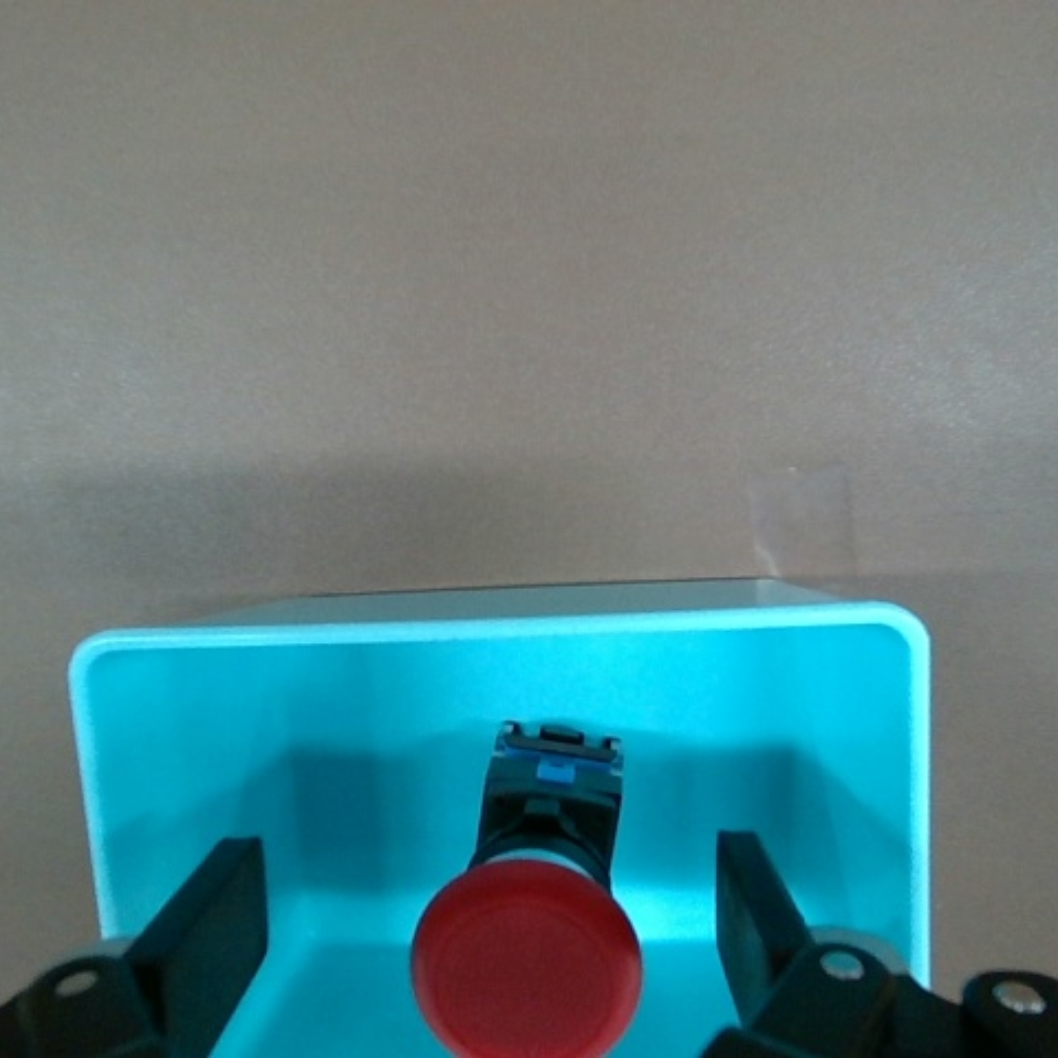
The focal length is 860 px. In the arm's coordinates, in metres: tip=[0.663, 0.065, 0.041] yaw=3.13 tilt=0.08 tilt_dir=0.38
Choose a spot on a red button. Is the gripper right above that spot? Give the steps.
Red button: pixel (527, 964)
Spot straight below the gripper: (493, 861)
Offset right in the image ≈ 0.009 m
Offset up in the image ≈ -0.004 m
Image right, in the arm's axes = (cos(yaw), sin(yaw)) = (cos(3.13), sin(3.13)) = (-1.000, 0.012)
Image up, in the arm's axes = (-sin(yaw), cos(yaw)) = (-0.012, -1.000)
Move = offset right * image right + offset up * image up = 0.009 * (-1.000, 0.012) + (-0.004) * (-0.012, -1.000) = (-0.009, 0.004) m
New position = tip + move = (0.663, 0.065) + (-0.009, 0.004) = (0.654, 0.069) m
Length of the move = sqrt((-0.009)^2 + 0.004^2) = 0.010 m
Lined up (within 0.02 m)? 0.010 < 0.02, so yes
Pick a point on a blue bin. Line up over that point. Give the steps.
Blue bin: pixel (316, 726)
Spot straight below the gripper: (493, 861)
Offset right in the image ≈ -0.053 m
Offset up in the image ≈ 0.008 m
Image right, in the arm's axes = (cos(yaw), sin(yaw)) = (cos(3.13), sin(3.13)) = (-1.000, 0.012)
Image up, in the arm's axes = (-sin(yaw), cos(yaw)) = (-0.012, -1.000)
Move = offset right * image right + offset up * image up = -0.053 * (-1.000, 0.012) + 0.008 * (-0.012, -1.000) = (0.053, -0.009) m
New position = tip + move = (0.663, 0.065) + (0.053, -0.009) = (0.716, 0.056) m
Length of the move = sqrt(0.053^2 + (-0.009)^2) = 0.054 m
Lined up already (within 0.02 m)? 0.054 >= 0.02, so no
